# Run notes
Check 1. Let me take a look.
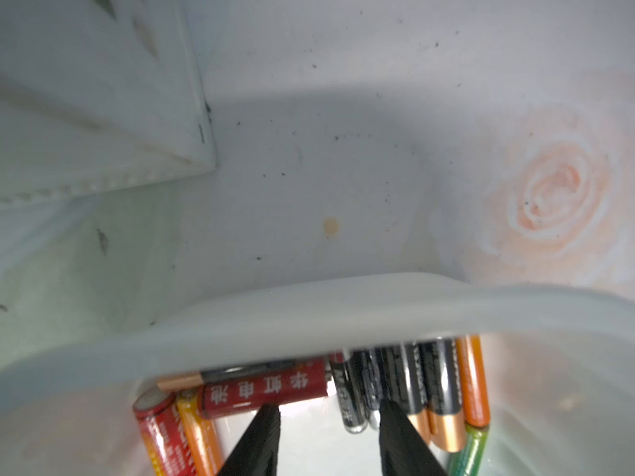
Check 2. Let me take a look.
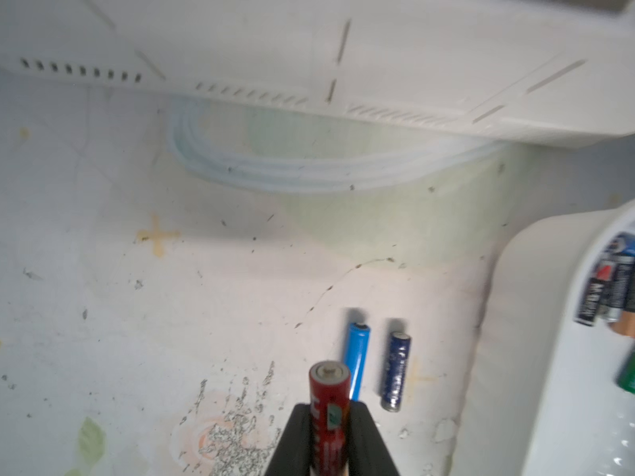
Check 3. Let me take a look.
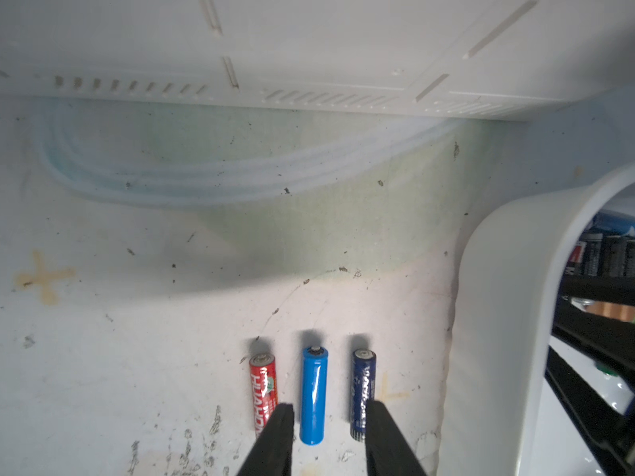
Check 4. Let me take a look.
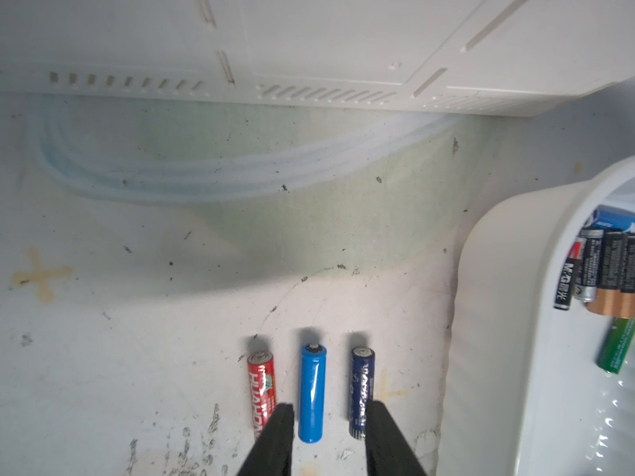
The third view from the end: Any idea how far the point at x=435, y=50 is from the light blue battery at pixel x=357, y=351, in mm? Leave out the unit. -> 144
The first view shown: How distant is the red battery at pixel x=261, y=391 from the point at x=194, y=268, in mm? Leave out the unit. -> 49
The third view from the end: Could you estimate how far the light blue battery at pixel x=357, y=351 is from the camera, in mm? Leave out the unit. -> 162
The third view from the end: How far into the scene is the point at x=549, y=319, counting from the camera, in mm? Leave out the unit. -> 114
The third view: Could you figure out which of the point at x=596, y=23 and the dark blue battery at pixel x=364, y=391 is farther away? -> dark blue battery at pixel x=364, y=391
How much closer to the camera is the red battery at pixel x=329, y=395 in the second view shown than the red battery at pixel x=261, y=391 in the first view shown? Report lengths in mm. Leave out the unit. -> 20
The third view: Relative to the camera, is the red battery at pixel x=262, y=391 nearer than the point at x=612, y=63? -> no
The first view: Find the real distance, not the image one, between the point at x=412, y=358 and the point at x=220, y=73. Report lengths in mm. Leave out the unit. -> 110
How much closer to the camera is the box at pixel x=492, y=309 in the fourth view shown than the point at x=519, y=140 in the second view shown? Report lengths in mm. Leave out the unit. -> 50
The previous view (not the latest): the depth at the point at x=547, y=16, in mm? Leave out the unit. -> 69
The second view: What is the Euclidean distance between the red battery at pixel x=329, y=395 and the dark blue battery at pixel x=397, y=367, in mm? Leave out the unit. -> 105
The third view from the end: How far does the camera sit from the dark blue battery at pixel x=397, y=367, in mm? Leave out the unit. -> 164
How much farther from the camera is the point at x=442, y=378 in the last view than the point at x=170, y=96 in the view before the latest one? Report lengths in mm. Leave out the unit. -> 41
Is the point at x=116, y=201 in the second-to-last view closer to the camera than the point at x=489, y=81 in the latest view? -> no
